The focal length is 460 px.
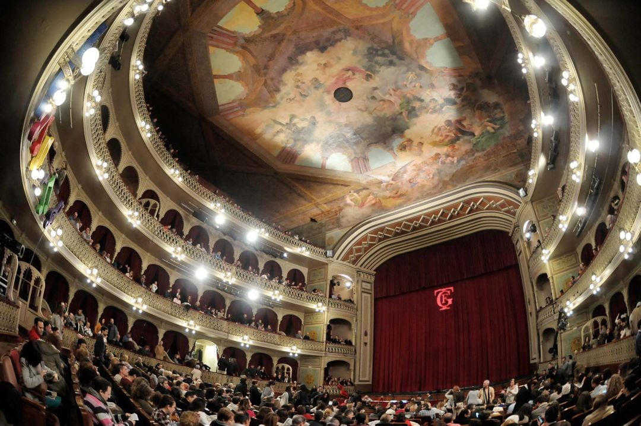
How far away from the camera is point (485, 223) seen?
21.2 m

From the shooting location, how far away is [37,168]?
9.19 meters

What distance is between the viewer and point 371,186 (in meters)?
21.5

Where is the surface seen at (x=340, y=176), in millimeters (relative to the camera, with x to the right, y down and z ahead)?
(924, -1710, 21203)

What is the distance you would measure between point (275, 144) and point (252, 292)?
667 cm

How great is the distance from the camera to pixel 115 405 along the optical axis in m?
5.60

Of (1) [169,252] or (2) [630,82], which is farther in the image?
(1) [169,252]

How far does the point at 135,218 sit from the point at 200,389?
317 inches

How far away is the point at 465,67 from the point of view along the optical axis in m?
15.9

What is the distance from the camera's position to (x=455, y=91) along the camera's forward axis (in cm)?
1688

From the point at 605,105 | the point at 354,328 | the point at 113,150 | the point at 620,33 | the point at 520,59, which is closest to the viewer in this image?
the point at 620,33

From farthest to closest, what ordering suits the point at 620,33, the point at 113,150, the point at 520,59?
the point at 113,150
the point at 520,59
the point at 620,33

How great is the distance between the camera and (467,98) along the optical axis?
671 inches

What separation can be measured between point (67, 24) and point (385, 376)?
19519mm

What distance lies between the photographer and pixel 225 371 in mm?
17844

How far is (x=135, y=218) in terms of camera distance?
1538 cm

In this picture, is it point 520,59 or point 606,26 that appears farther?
point 520,59

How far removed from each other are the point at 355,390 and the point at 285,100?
13.4 meters

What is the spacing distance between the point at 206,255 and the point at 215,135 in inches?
200

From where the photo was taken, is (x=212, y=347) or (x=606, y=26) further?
(x=212, y=347)

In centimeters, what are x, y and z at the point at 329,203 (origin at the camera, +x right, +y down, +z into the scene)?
(43, -47, 2278)

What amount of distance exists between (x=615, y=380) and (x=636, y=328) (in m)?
3.85

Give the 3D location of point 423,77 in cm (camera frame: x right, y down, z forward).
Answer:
(376, -494, 1664)
